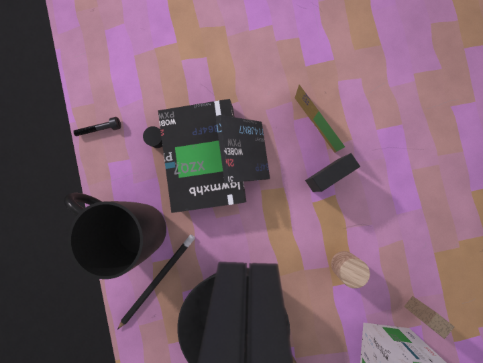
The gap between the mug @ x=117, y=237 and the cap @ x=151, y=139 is 68 millimeters.
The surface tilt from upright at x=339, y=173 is 90°.
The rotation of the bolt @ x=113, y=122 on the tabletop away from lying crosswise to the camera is 13°.
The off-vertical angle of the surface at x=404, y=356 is 0°.
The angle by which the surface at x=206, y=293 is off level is 0°.
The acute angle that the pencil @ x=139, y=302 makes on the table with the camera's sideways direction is 51°.
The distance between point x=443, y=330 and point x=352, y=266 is 102 millimeters.
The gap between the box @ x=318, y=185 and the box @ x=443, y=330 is 160 millimeters.
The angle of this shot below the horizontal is 86°.
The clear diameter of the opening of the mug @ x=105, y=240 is 68 millimeters.
